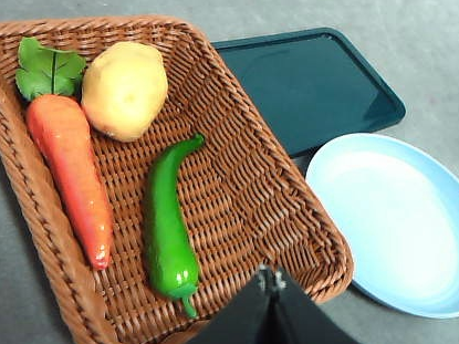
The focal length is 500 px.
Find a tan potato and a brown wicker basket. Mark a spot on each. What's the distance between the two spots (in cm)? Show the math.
Tan potato: at (125, 87), depth ≈ 37.7 cm
Brown wicker basket: at (274, 205), depth ≈ 40.2 cm
Gap in the image plane ≈ 14.3 cm
Depth gap = 40.2 − 37.7 = 2.5 cm
Straight-line distance = √(gap in the image plane² + depth gap²) = √(14.3² + 2.5²) = 14.5 cm
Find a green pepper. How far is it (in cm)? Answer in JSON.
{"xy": [169, 223], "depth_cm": 35.2}
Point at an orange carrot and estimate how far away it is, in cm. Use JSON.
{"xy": [71, 172], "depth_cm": 34.8}
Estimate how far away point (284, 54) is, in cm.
58.5
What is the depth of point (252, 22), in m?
0.60
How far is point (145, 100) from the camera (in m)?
0.39
